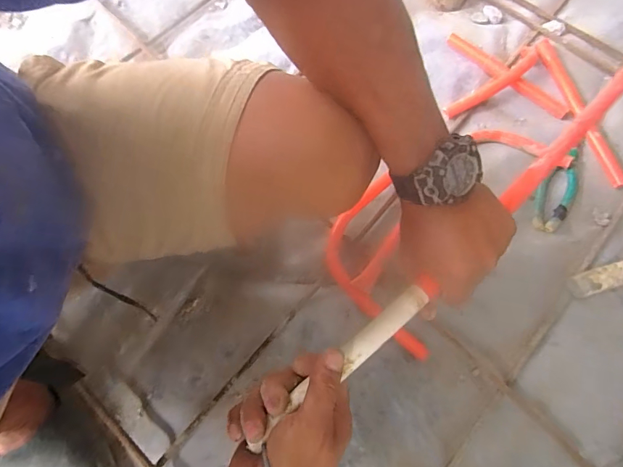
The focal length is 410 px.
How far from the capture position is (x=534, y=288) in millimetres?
595

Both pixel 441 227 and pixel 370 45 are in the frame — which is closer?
pixel 370 45

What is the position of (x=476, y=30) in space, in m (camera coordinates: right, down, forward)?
(0.338, -0.417, 0.826)

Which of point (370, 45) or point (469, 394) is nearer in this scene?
point (370, 45)

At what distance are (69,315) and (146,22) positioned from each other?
63.4cm

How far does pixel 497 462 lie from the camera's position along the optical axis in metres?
0.529

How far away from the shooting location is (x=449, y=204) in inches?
13.07

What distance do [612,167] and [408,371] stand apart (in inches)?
19.35

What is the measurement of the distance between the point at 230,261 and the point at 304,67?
0.421m

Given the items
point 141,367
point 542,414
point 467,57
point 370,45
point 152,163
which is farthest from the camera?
point 467,57

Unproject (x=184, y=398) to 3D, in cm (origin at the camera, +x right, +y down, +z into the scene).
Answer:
(-17.9, 23.4, 58.1)

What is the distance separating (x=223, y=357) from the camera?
1.964 ft

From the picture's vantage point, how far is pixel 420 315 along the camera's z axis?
0.394 metres

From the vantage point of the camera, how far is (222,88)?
1.010 ft

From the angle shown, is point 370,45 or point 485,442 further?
point 485,442

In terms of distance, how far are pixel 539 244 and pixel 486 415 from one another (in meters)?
0.270

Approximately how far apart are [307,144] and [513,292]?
457 mm

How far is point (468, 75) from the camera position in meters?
0.762

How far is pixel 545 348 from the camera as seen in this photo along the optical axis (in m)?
0.552

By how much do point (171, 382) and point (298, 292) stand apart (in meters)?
0.223

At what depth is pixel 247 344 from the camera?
604 millimetres

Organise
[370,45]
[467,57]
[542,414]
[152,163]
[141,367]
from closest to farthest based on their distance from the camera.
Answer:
[370,45], [152,163], [542,414], [141,367], [467,57]

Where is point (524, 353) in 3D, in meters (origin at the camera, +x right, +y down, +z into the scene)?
(0.293, 0.165, 0.552)
